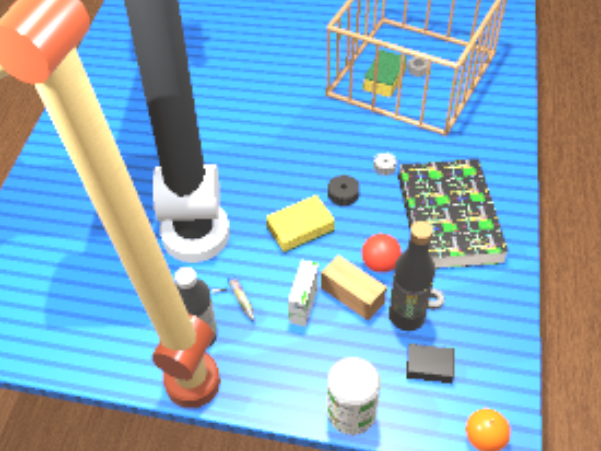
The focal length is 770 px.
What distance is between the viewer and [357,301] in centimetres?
126.9

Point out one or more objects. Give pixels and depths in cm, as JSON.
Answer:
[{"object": "box", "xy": [431, 364], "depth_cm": 121.3}, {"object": "book", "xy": [453, 211], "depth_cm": 138.3}, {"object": "sponge", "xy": [300, 224], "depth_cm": 137.0}, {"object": "block", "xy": [352, 287], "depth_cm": 127.0}]

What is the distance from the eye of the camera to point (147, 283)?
0.969 m

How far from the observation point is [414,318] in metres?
1.246

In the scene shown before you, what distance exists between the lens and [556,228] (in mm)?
2469

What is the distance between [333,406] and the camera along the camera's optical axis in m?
1.120

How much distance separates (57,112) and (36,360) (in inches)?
24.71

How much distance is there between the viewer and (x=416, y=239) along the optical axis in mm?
1111

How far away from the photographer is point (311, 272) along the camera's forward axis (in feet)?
4.142

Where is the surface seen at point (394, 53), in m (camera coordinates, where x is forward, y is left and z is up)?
(1.643, -0.198, 0.362)

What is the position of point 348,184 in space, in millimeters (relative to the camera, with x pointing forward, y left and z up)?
(1440, -88, 75)

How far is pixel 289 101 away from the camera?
1.615m

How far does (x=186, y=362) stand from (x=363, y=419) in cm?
26.7
